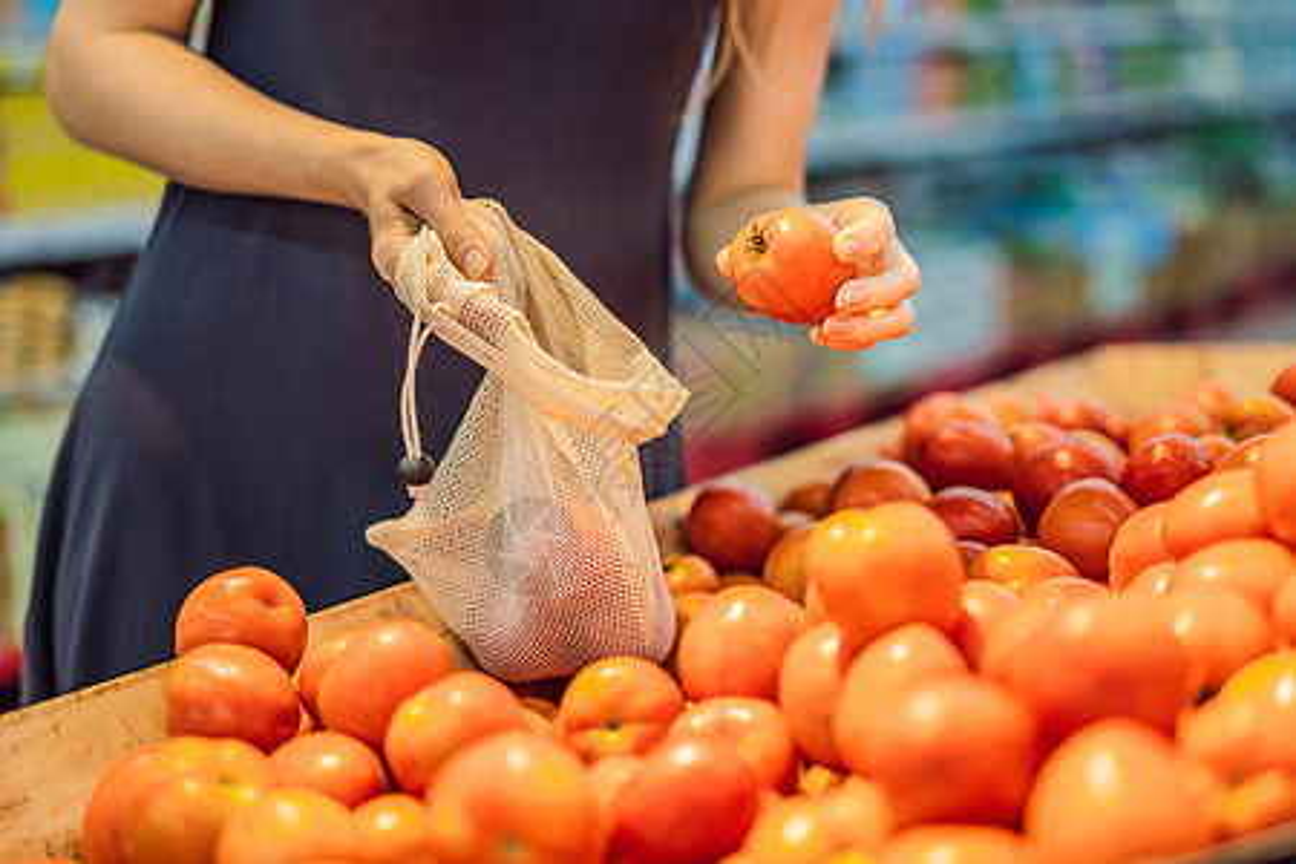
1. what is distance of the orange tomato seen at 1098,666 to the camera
78.8 centimeters.
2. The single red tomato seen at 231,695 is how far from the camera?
94.8 centimeters.
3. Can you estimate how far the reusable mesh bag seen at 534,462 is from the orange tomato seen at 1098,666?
33.1 centimeters.
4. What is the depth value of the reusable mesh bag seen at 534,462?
101.9 centimeters.
